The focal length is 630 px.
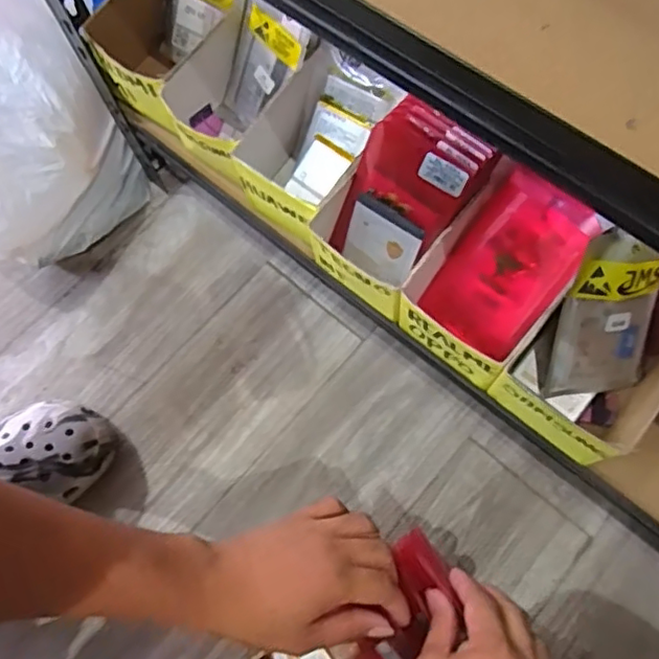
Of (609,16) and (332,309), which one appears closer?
(609,16)

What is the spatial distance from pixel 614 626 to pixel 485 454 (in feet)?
0.624

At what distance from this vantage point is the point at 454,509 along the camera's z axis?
2.118 ft

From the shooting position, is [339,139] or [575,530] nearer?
[339,139]

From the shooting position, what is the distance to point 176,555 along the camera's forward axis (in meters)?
0.406

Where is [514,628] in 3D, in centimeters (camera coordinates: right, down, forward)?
(12.2, 19.7, 42.2)

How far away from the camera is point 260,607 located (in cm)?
41.8

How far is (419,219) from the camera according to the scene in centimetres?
47.8

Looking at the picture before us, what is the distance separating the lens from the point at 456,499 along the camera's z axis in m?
0.648

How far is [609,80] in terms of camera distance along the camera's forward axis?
0.240 m

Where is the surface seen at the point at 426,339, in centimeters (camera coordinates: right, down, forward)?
(8.0, 0.8, 51.7)

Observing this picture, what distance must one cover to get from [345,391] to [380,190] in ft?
0.873

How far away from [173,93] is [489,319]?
1.112 feet

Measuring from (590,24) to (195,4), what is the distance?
464mm

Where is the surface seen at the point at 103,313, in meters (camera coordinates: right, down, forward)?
(-0.264, -0.019, 0.728)

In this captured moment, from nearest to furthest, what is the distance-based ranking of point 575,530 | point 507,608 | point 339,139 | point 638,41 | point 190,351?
1. point 638,41
2. point 507,608
3. point 339,139
4. point 575,530
5. point 190,351

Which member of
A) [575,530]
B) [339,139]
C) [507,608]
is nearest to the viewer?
[507,608]

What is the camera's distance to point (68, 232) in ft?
2.275

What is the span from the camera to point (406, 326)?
51.7cm

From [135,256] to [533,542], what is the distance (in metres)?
0.539

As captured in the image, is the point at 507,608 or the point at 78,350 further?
the point at 78,350

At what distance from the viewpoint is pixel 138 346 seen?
28.17 inches

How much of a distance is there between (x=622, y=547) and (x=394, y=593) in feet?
0.949
